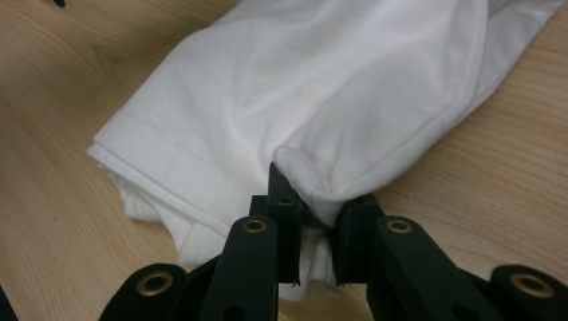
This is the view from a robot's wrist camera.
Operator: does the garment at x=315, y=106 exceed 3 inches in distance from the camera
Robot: Yes
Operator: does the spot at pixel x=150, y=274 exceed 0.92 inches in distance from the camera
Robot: Yes
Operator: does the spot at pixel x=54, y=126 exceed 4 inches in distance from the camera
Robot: Yes
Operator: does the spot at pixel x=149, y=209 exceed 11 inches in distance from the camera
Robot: No
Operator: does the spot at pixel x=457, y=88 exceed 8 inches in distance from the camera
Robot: No
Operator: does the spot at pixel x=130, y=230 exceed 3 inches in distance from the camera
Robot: Yes
